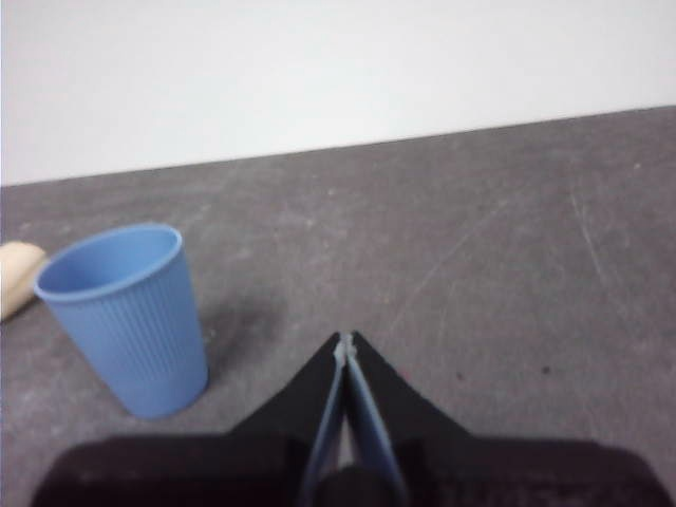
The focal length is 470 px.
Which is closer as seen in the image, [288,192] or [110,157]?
[288,192]

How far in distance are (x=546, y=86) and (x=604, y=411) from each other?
0.549m

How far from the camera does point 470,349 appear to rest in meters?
0.321

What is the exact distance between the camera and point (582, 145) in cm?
60.3

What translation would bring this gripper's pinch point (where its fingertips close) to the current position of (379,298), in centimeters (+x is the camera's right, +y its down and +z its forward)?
(2.7, 1.2, 25.2)

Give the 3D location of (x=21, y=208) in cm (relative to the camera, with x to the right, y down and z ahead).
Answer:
(-48.6, -6.5, 71.5)

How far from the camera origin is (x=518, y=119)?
71.0cm

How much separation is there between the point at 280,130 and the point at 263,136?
3.0 cm

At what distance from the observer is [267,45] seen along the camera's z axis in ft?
2.244

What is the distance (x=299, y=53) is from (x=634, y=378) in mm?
592

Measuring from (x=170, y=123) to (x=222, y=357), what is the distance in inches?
20.67

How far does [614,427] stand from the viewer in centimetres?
25.4

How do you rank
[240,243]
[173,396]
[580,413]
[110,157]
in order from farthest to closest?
1. [110,157]
2. [240,243]
3. [173,396]
4. [580,413]

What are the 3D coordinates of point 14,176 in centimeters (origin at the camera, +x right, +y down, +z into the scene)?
(-57.2, -13.0, 82.3)

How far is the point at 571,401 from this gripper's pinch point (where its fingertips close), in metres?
0.197

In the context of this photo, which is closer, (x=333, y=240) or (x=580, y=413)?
(x=580, y=413)

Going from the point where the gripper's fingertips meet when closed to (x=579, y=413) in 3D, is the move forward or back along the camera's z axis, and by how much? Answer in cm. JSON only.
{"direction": "forward", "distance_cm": 13.1}

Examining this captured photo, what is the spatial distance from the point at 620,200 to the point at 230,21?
1.796 feet

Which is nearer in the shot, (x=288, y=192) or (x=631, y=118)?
(x=288, y=192)

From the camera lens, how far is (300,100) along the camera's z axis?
72.1 centimetres

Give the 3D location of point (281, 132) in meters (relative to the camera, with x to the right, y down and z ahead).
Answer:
(-0.102, -0.188, 0.748)

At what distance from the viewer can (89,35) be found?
693mm

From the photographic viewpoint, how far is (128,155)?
31.03 inches

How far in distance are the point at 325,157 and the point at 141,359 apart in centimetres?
48.5

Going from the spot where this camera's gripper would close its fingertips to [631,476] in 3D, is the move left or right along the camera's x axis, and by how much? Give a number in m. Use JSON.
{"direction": "right", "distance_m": 0.032}

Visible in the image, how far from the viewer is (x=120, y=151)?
0.785 meters

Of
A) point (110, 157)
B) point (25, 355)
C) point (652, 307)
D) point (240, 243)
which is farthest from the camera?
point (110, 157)
